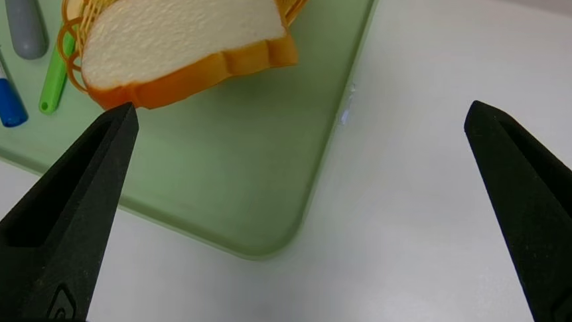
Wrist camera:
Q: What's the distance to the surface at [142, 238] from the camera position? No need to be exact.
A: Around 32 cm
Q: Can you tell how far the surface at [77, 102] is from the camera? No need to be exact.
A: Around 33 cm
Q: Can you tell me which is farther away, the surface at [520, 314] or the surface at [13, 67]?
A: The surface at [13, 67]
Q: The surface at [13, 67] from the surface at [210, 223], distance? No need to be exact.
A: Around 21 cm
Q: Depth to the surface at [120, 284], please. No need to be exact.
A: Around 32 cm
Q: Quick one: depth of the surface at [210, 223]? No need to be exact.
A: Around 31 cm
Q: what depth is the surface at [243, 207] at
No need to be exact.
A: Around 31 cm
